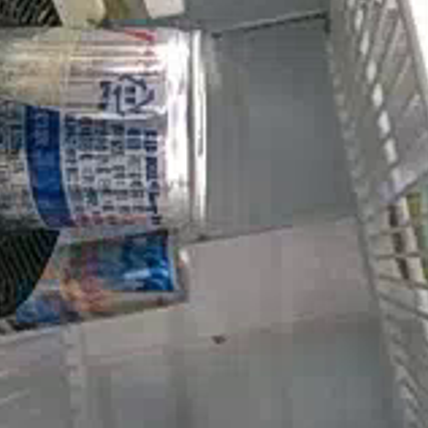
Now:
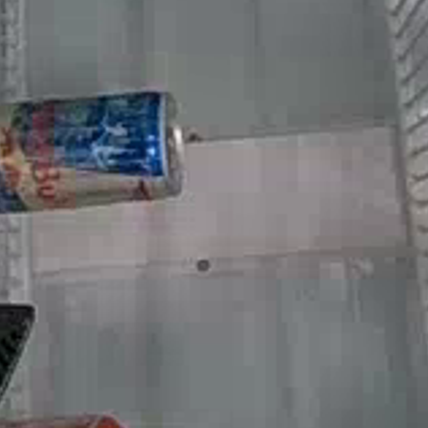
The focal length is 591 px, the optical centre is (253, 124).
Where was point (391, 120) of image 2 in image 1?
[353, 212]
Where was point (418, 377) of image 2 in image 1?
[394, 420]
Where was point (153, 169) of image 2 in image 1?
[167, 286]
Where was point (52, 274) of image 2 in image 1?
[100, 359]
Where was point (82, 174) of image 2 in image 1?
[118, 295]
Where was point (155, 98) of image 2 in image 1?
[165, 235]
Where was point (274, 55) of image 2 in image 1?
[258, 165]
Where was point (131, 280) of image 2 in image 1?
[161, 356]
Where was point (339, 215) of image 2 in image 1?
[320, 291]
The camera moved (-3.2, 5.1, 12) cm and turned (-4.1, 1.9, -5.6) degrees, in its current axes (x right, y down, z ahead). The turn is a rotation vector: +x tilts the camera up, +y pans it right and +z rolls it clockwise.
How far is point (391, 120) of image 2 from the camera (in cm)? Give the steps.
In image 1: (353, 212)
Lens distortion: small
Corrected for the turn = (353, 212) rotated by (4.1, -1.9, 5.6) degrees = (325, 177)
Parallax in x = 325 - 391 = -66 px
Pixels from centre = 325 - 253 = 72 px
Depth = (focal length * move right - pixels from centre * move ahead) / parallax = (591 * (-3.2) - 72 * 12) / (-66) = (-1891.2 - 864) / (-66) = -2755.2 / (-66) = 41.7 cm
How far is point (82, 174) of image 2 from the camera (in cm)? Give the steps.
In image 1: (118, 295)
Lens distortion: small
Corrected for the turn = (118, 295) rotated by (4.1, -1.9, 5.6) degrees = (86, 237)
Parallax in y = 237 - 174 = 63 px
Pixels from centre = 237 - 124 = 113 px
Depth = (focal length * move down - pixels from centre * move ahead) / parallax = (591 * 5.1 - 113 * 12) / 63 = (3014.1 - 1356) / 63 = 1658.1 / 63 = 26.3 cm
